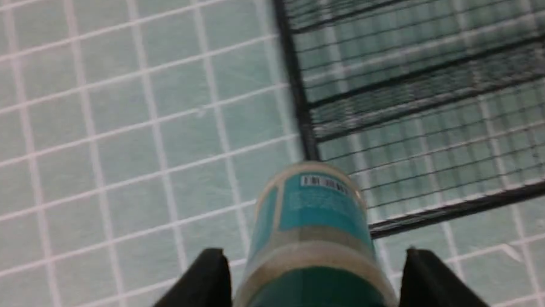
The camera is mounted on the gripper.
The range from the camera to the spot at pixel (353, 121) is 39.9cm.
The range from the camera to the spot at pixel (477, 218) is 38.3cm.
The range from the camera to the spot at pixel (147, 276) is 40.4cm.
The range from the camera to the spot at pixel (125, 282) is 40.5cm.
